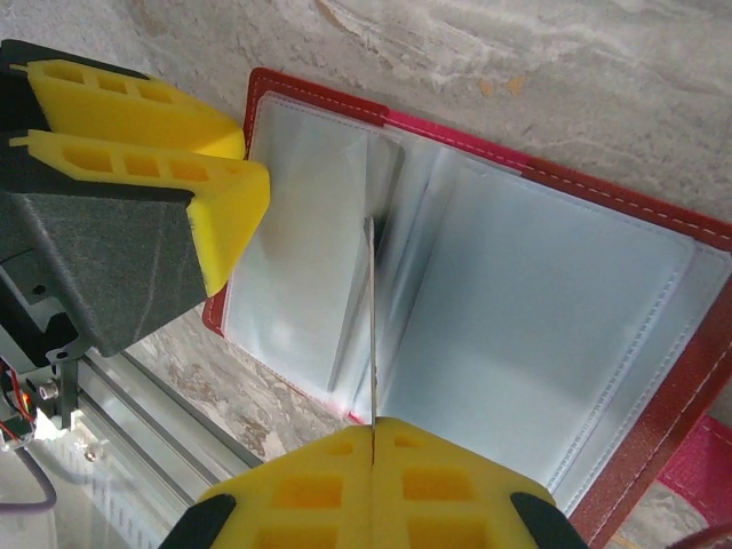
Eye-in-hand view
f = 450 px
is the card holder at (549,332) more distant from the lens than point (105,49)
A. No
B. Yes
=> A
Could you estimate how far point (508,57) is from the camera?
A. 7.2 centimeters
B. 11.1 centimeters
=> B
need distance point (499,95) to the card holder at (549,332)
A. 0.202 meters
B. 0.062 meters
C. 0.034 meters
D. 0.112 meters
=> B
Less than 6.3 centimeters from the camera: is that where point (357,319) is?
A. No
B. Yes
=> A
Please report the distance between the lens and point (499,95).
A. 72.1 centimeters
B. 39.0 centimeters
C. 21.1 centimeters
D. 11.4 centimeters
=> D
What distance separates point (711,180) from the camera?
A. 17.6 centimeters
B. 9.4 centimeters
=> B
